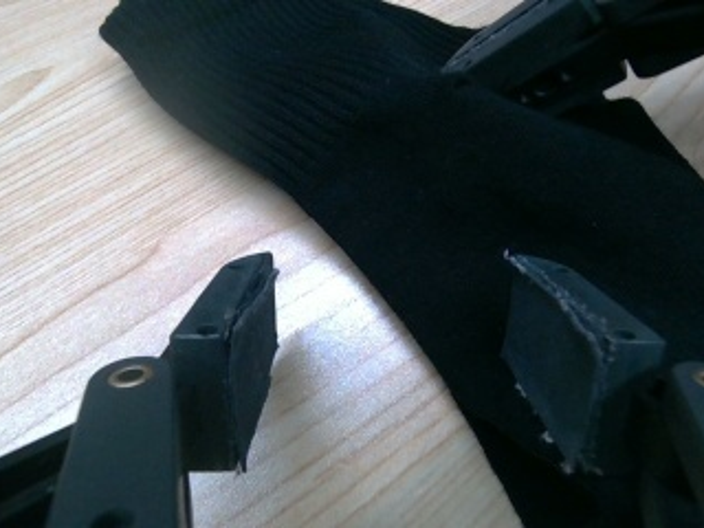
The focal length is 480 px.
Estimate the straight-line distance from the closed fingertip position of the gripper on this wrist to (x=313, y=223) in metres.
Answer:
0.026

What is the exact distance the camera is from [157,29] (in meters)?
0.153

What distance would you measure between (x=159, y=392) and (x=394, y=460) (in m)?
0.057

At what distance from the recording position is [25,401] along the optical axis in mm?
109

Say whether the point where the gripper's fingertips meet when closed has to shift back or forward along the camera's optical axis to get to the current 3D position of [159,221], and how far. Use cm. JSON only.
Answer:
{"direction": "forward", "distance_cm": 1.9}

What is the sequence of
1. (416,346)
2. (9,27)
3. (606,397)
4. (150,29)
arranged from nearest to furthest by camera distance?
(606,397) < (416,346) < (150,29) < (9,27)

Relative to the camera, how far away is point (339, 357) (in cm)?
11.1

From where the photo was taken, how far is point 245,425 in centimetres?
7.4

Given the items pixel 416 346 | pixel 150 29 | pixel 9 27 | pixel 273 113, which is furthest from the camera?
pixel 9 27

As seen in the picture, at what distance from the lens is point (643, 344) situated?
0.215 feet

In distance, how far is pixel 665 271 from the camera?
98mm

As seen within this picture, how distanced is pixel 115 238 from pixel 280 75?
6.5 centimetres

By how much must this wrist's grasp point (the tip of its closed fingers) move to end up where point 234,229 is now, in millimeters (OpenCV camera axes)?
(-40, -17, 16)

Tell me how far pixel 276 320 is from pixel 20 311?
6.9 centimetres

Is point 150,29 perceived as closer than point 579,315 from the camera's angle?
No

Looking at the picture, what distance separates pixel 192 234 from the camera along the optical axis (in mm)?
130

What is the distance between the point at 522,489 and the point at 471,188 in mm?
61

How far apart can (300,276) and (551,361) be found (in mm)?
64

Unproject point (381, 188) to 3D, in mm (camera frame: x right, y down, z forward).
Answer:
(7, -18, 114)

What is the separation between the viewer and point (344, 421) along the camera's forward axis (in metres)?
0.104

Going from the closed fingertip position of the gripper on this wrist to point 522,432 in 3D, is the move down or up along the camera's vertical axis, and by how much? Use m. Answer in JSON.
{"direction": "down", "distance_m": 0.022}

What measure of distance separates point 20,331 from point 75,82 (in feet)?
0.304

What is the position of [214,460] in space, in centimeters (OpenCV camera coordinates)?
(-2.0, 2.9, 7.0)

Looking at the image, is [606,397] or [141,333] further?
[141,333]

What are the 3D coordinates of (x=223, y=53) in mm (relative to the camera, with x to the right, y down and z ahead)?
(-40, -65, 146)

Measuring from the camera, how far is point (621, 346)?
0.066 m
